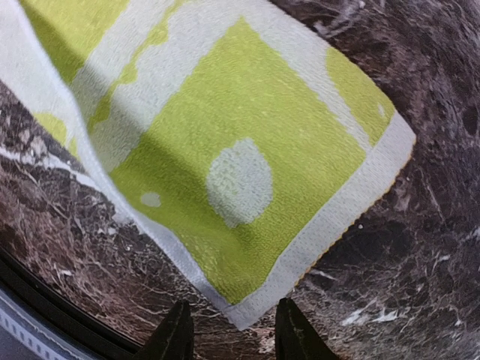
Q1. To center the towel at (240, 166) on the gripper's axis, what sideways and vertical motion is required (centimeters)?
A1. You'd move 0.3 centimeters right and 4.5 centimeters up.

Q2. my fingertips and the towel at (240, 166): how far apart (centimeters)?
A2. Something like 6.1 centimeters.

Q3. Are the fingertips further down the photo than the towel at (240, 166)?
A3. Yes.

